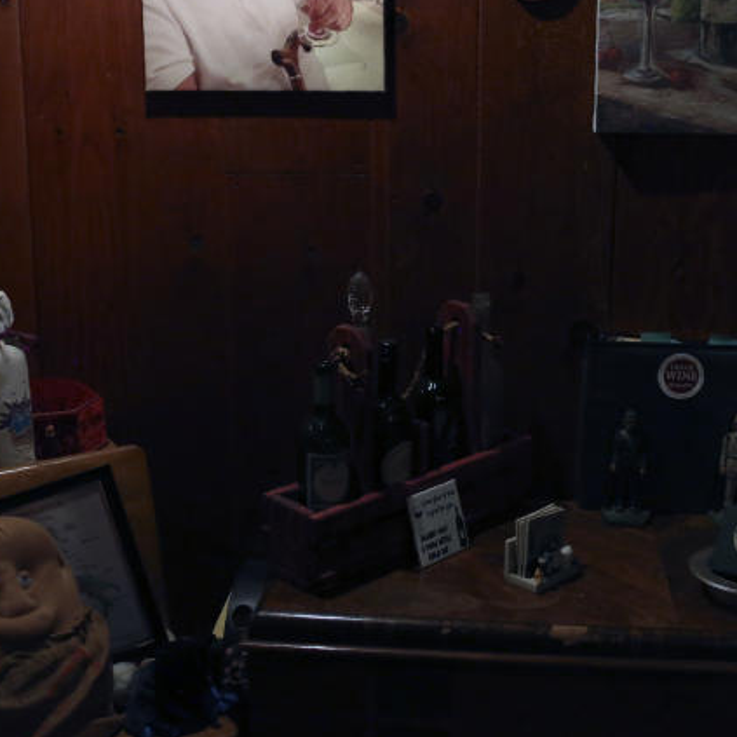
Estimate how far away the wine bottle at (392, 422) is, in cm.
216.0
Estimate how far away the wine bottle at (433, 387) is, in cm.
227.3
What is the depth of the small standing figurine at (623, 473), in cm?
231.2
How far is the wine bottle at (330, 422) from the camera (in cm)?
205.9
